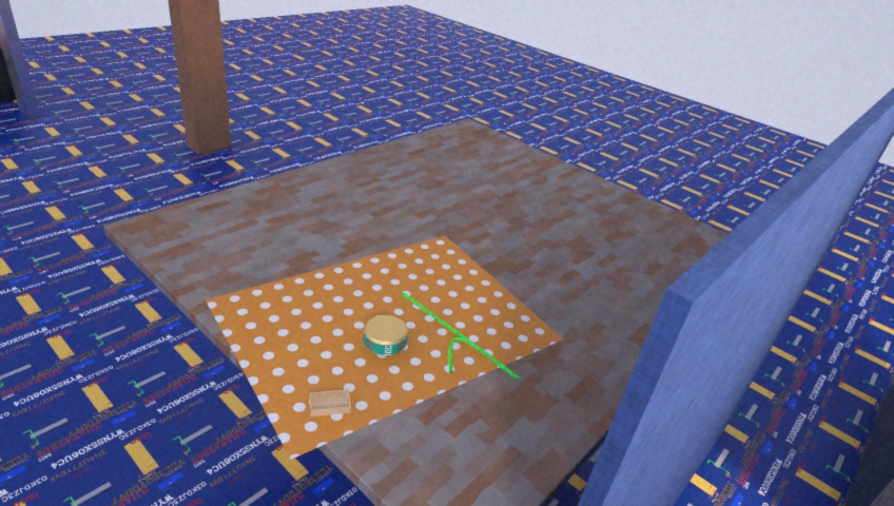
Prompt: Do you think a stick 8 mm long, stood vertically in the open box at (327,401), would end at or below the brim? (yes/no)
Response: Yes.

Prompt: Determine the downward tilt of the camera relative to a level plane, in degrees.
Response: 33

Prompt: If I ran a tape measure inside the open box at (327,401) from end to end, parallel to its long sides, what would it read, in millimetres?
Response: 62

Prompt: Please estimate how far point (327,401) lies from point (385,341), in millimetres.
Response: 156

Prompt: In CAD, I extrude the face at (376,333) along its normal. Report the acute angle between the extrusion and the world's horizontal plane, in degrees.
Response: 88

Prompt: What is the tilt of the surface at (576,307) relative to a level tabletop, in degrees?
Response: 0

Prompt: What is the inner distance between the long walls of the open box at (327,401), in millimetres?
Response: 35

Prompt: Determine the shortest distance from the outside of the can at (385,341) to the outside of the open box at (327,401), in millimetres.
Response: 110

